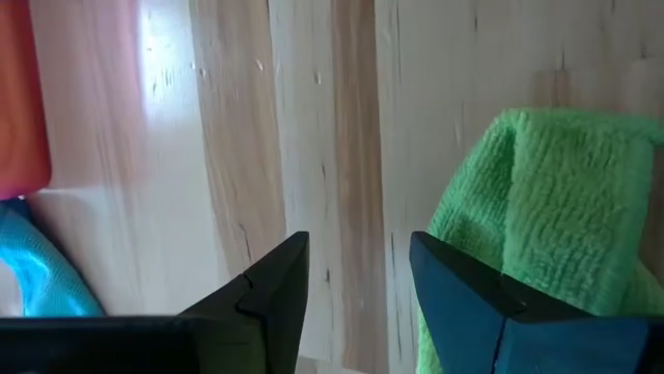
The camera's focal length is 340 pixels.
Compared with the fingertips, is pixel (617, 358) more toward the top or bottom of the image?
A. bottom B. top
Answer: A. bottom
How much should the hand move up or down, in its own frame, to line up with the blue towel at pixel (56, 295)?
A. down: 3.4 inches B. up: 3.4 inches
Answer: A. down: 3.4 inches
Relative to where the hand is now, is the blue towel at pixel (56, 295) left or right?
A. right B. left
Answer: B. left
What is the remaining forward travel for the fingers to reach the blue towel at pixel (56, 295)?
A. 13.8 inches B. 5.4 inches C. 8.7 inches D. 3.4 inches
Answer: D. 3.4 inches
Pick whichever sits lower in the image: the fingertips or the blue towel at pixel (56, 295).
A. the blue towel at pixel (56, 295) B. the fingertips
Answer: A. the blue towel at pixel (56, 295)
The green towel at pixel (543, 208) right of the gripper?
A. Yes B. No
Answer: A. Yes
